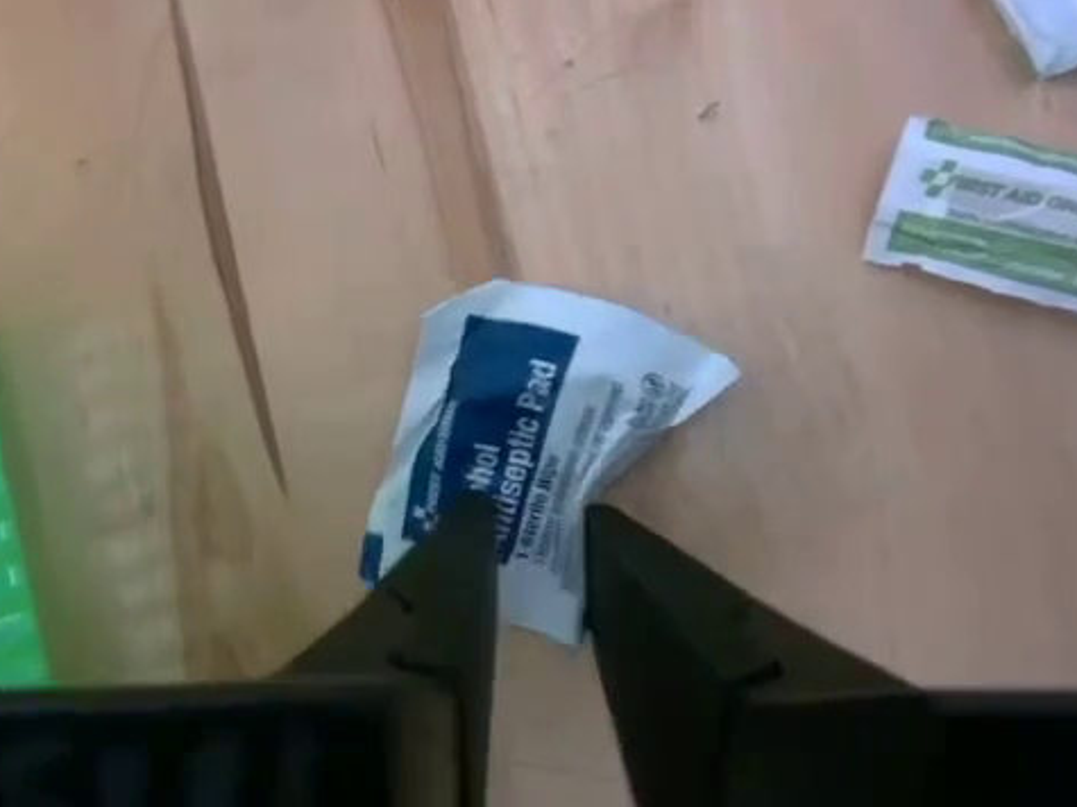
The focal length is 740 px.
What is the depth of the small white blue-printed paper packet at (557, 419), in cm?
9.2
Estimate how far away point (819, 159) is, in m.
0.09
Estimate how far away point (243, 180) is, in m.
0.10
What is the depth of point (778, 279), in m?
0.09
